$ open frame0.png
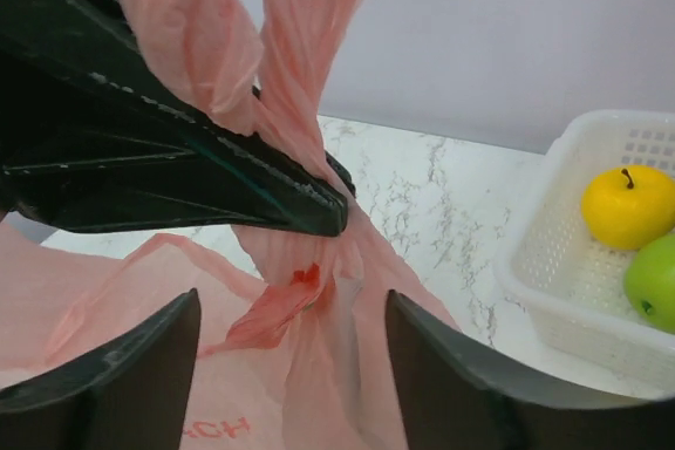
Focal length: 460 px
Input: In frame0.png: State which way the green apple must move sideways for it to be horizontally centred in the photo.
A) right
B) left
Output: B
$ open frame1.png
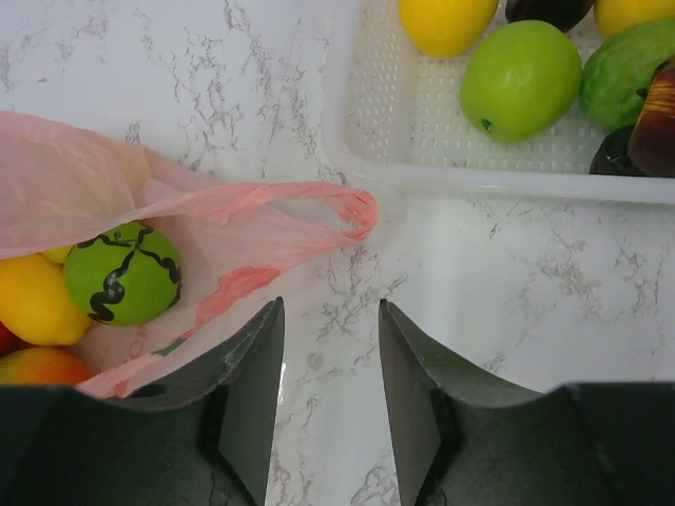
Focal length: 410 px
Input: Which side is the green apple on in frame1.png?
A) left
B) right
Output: B
